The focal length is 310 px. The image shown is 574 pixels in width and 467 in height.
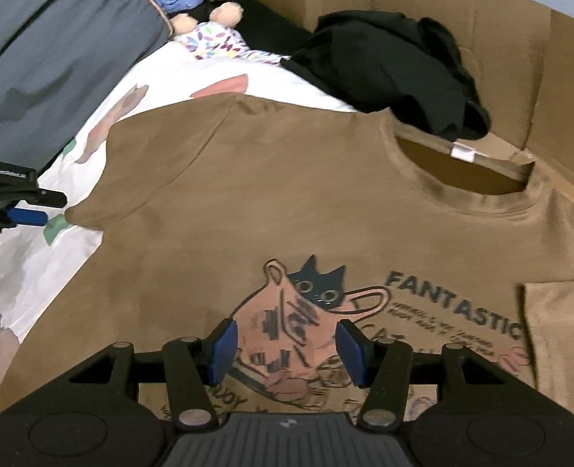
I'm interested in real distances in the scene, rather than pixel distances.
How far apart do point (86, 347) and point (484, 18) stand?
590mm

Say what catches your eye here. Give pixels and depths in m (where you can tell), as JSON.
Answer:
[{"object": "crumpled black garment", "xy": [384, 67], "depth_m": 0.329}, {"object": "grey pillow", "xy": [40, 51]}, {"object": "brown T-shirt", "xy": [292, 199], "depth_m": 0.292}]

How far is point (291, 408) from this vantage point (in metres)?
0.177

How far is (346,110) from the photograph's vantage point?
0.392 meters

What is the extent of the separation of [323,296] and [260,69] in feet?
1.128

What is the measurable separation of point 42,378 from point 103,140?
35.8 cm

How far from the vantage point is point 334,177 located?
30.3 cm

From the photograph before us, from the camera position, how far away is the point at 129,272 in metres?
0.255

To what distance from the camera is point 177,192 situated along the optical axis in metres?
0.301

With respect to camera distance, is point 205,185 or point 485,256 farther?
point 205,185

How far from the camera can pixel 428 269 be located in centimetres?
22.4

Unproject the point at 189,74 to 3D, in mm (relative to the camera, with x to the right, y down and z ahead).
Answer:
(-149, -245, 419)

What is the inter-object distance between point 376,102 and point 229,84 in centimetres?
19.7

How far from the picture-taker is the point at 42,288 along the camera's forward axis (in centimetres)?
26.7

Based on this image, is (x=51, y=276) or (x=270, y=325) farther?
(x=51, y=276)

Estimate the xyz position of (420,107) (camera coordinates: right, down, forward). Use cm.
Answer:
(15.2, -14.6, 31.5)

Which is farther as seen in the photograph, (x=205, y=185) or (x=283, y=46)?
(x=283, y=46)

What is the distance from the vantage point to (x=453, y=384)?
0.061 metres
